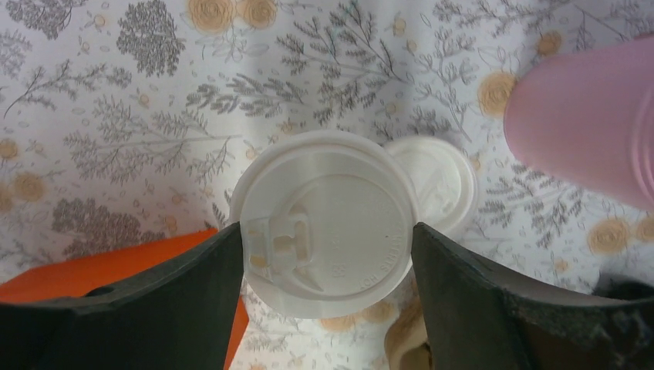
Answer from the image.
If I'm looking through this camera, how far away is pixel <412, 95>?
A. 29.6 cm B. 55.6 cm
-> A
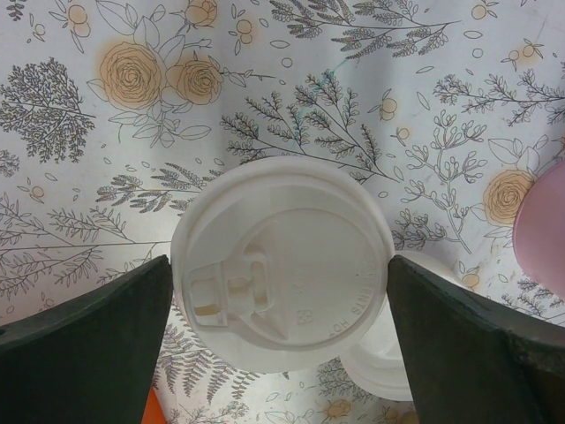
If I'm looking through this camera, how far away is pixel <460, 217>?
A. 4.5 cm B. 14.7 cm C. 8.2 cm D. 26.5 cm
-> D
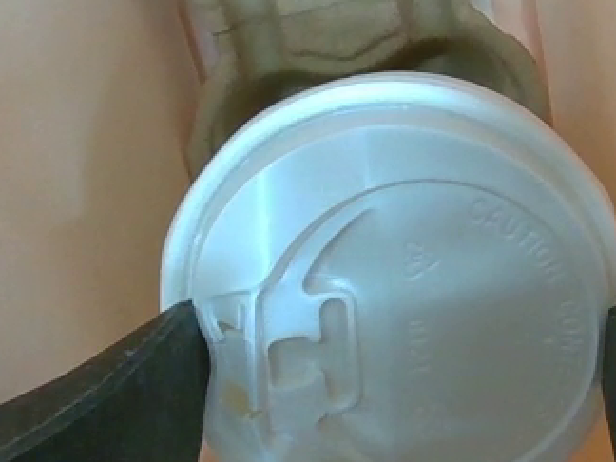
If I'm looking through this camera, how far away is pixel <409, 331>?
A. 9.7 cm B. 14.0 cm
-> B
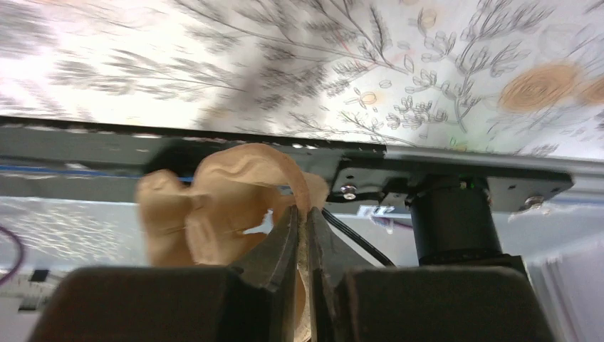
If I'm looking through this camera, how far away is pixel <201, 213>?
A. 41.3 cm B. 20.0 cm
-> B
